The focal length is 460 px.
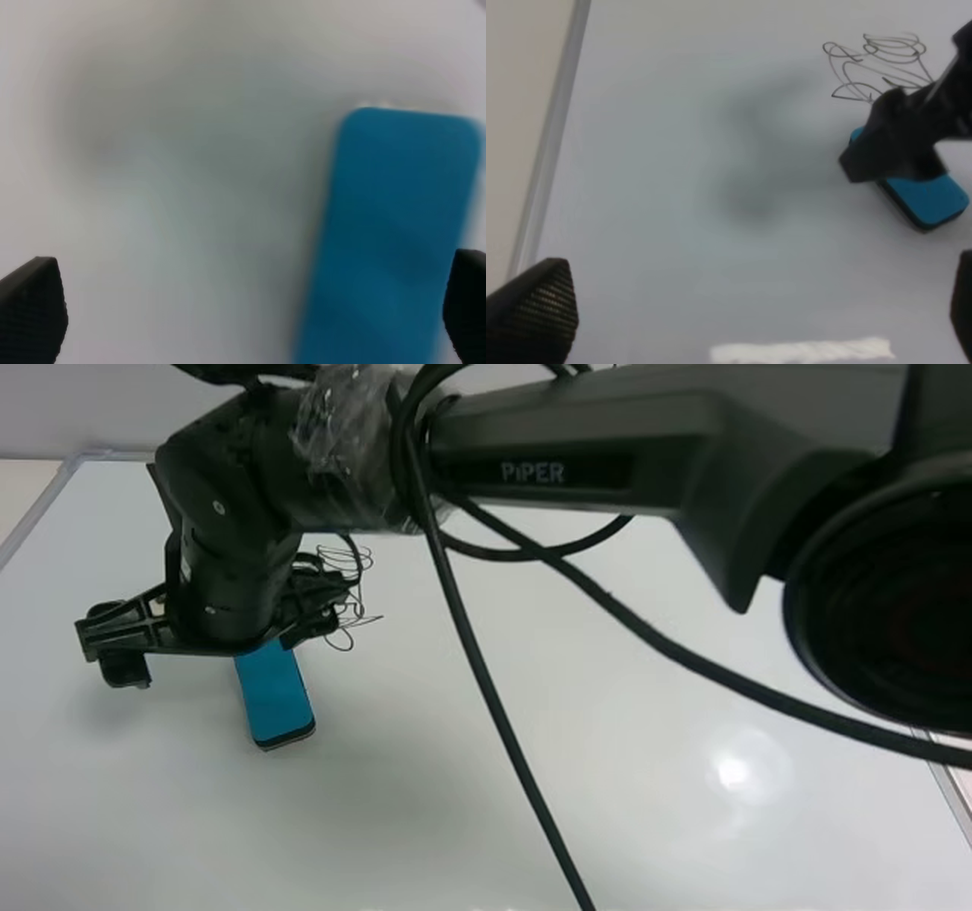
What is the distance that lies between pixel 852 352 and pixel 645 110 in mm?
281

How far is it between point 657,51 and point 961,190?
32.6 centimetres

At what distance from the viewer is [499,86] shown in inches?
17.67

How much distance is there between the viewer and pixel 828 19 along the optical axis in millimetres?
516

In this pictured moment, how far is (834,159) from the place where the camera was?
1.357 ft

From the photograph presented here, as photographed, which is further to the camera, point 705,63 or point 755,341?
point 705,63

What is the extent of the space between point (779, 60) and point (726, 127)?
103 mm

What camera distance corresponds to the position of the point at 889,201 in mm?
383

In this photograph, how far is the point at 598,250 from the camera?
36.3 cm

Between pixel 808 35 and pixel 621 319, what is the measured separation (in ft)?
1.148

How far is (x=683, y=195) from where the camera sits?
39.3 centimetres

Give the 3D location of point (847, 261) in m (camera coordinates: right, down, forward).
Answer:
(0.091, 0.062, 0.352)

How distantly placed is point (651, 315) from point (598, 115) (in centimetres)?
21.1

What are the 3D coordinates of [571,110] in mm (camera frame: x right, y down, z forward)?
(-153, -67, 453)

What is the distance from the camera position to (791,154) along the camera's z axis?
41.7 centimetres

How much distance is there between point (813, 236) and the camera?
1.200 ft

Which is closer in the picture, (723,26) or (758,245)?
(758,245)

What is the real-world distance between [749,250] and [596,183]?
5.82 inches

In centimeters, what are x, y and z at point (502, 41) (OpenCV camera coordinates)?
(-22.6, -13.9, 46.8)

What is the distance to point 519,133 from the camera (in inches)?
16.84
